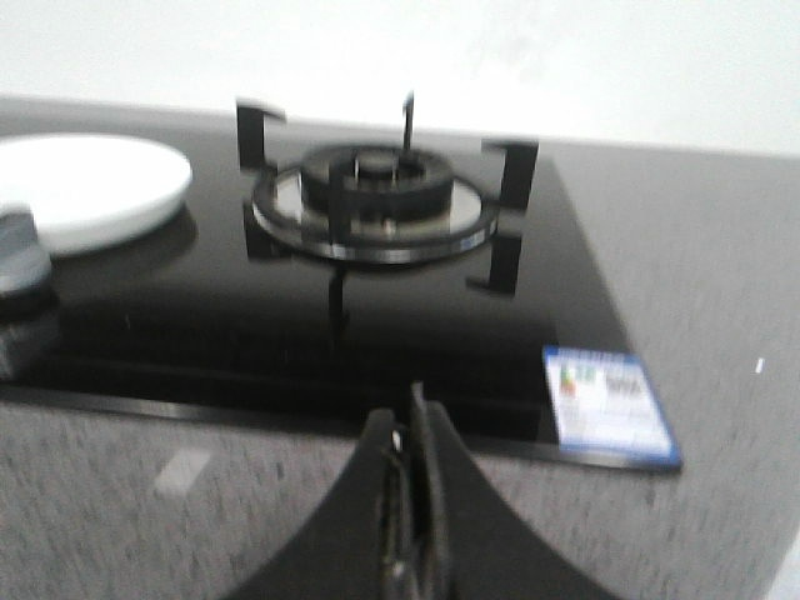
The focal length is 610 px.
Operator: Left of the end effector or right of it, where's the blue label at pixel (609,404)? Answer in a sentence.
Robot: The lateral correction needed for the blue label at pixel (609,404) is to the right.
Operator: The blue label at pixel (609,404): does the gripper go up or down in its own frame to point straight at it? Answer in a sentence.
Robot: For pointing at the blue label at pixel (609,404), the required vertical shift in the gripper's frame is down.
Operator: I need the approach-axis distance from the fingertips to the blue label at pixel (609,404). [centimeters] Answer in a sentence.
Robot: The along-axis distance from the fingertips to the blue label at pixel (609,404) works out to 13.0 cm.
